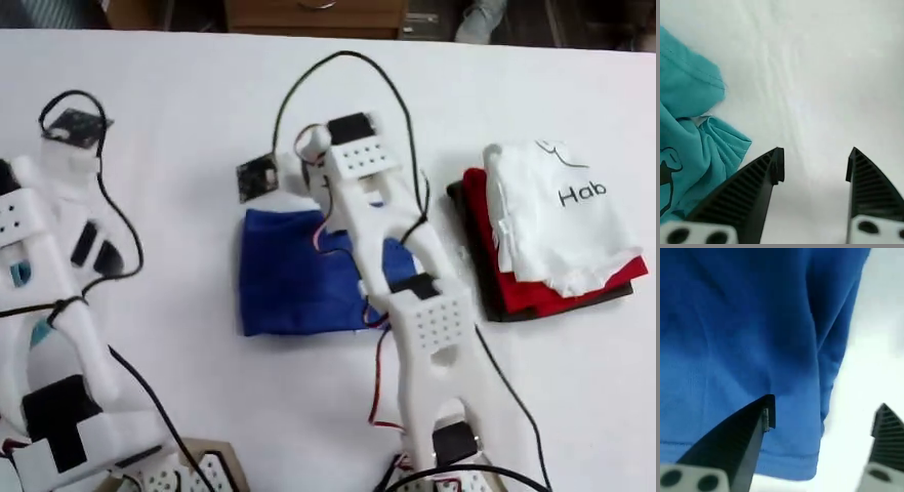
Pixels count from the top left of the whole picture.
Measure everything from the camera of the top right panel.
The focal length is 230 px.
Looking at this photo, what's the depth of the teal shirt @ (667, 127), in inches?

roughly 7.2 in

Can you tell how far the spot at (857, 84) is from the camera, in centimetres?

roughly 19.9 cm

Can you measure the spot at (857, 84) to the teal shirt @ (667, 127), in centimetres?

roughly 15.9 cm

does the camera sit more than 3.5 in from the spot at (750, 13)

yes

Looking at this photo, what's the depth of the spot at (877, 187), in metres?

roughly 0.093 m

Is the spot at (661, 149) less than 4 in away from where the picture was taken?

no

